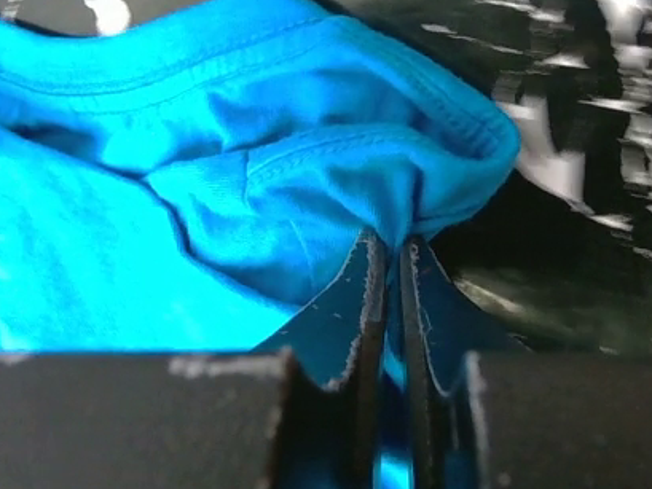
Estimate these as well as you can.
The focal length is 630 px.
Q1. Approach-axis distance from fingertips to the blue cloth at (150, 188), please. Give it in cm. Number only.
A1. 2.0

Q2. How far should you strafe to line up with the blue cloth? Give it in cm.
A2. 6.4 to the left

